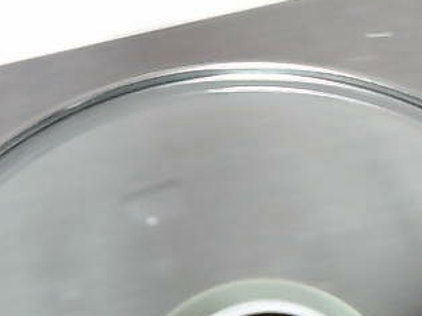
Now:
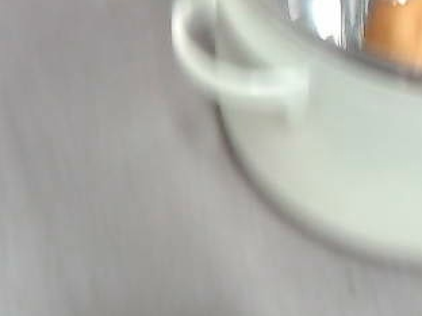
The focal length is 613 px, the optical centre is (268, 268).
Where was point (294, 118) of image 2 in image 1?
out of view
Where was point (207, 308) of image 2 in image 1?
out of view
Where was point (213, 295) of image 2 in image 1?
out of view
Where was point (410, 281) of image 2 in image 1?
out of view
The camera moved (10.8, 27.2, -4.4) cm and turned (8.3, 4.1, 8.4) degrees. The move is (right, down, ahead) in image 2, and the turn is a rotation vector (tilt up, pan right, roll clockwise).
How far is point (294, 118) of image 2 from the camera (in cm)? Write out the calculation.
In image 1: out of view, so can't triangulate
Depth by eye ~ 27.9 cm
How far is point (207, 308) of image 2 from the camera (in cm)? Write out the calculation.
In image 1: out of view, so can't triangulate
Depth by eye ~ 34.2 cm
